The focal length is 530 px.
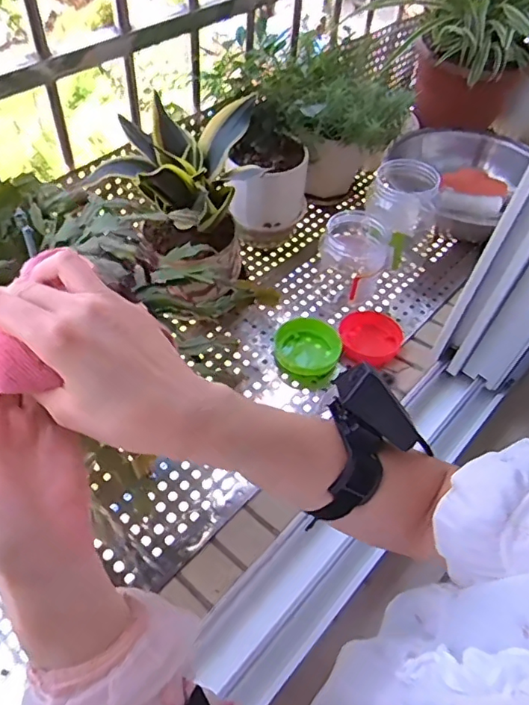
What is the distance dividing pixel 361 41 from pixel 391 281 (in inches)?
20.25

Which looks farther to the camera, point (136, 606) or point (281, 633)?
point (281, 633)

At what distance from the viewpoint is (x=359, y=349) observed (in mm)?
756

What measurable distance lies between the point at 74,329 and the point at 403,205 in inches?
23.09

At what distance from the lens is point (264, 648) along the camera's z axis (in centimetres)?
46.7

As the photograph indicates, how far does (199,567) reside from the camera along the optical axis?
1.814ft

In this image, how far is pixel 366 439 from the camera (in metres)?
0.379

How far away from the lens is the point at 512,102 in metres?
1.047

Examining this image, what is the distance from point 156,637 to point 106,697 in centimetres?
4.0

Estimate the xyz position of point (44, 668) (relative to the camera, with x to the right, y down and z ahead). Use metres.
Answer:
(-0.116, 0.167, 0.280)

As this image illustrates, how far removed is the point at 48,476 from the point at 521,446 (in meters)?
0.311

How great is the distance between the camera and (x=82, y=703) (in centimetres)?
27.5

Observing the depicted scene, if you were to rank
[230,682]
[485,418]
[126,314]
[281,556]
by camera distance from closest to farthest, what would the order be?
[126,314] < [230,682] < [281,556] < [485,418]

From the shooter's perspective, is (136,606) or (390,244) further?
(390,244)

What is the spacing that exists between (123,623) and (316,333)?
1.679ft

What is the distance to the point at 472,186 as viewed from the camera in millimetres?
938

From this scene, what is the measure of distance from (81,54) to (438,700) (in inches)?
30.99

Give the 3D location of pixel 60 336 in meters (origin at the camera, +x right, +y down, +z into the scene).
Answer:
(-0.108, -0.009, 0.281)

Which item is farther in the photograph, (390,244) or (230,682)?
(390,244)

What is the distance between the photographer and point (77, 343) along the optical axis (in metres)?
0.283

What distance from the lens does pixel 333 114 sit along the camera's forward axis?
78.7 cm

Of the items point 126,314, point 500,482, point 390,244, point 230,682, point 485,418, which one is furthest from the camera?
point 390,244

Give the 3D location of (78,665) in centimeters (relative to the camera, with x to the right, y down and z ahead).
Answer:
(-10.0, 16.8, 28.5)
